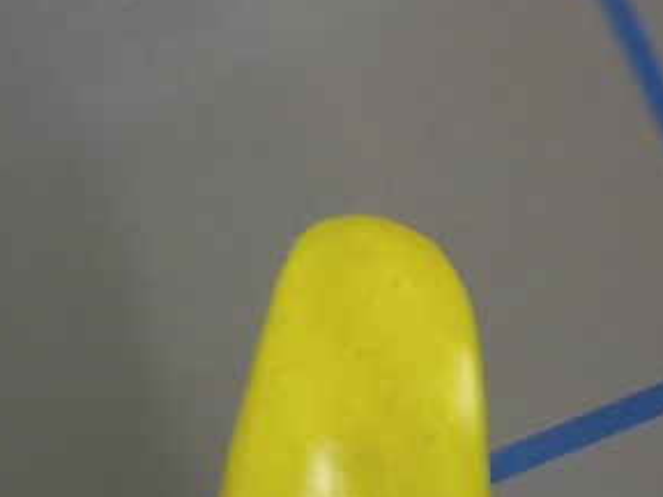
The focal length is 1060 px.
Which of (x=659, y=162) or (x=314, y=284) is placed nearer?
(x=314, y=284)

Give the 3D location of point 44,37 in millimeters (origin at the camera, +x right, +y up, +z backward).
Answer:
(-102, 75, -369)

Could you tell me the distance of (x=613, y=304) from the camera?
37.3 centimetres

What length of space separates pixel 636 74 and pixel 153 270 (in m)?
0.180

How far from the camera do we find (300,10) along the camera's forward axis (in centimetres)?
37.3

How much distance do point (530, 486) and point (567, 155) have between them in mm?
114

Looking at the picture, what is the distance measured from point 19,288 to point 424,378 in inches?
9.99

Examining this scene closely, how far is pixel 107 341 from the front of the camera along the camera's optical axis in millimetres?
365

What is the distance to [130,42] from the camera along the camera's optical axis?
1.214 feet

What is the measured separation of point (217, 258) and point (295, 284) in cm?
21.3

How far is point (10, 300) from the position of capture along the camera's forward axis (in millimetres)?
365

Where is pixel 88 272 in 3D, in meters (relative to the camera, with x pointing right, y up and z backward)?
(-0.085, -0.009, -0.366)

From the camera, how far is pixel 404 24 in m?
0.374

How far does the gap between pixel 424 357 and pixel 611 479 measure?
249mm

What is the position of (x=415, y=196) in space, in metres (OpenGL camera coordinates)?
(0.029, 0.018, -0.372)

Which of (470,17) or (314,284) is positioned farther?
(470,17)

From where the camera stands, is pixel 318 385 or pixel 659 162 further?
pixel 659 162

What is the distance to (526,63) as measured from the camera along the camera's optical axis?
375 mm

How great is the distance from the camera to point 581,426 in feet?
1.218

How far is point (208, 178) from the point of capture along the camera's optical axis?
36.9cm

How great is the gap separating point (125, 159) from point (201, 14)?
5.8 centimetres
